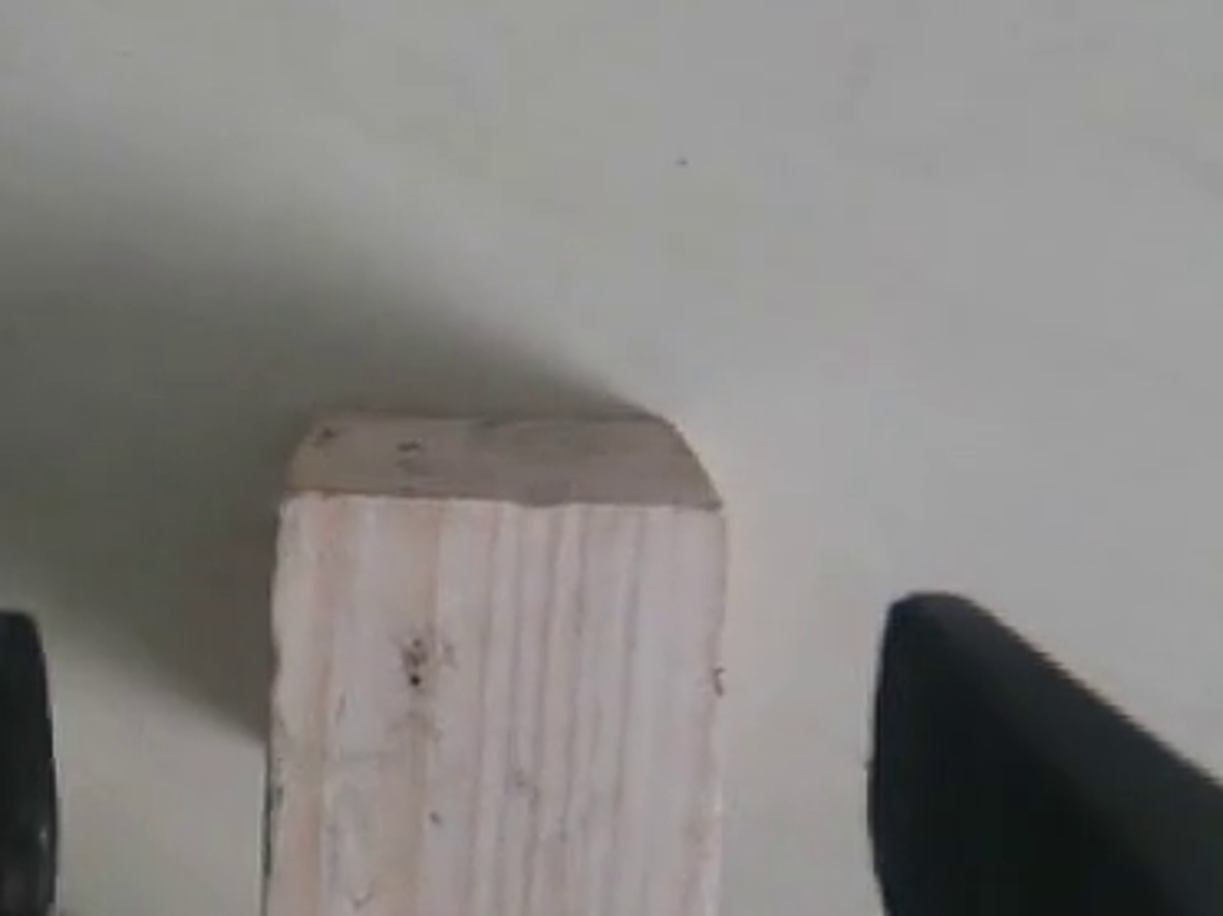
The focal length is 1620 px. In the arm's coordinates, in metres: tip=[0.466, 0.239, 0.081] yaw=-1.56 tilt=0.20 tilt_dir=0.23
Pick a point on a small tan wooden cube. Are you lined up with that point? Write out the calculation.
Small tan wooden cube: pixel (496, 591)
Going straight down, the gripper lands at: (471, 526)
Offset right in the picture ≈ 0.003 m
Offset up in the picture ≈ -0.007 m
Picture right, in the arm's axes = (cos(yaw), sin(yaw)) = (cos(-1.56), sin(-1.56)) = (0.011, -1.000)
Picture up, in the arm's axes = (-sin(yaw), cos(yaw)) = (1.000, 0.011)
Move = offset right × picture right + offset up × picture up = 0.003 × (0.011, -1.000) + (-0.007) × (1.000, 0.011) = (-0.007, -0.003) m
New position = tip + move = (0.466, 0.239) + (-0.007, -0.003) = (0.459, 0.236) m
Length of the move = √((-0.007)² + (-0.003)²) = 0.008 m
Lined up (within 0.02 m)? 0.008 < 0.02, so yes
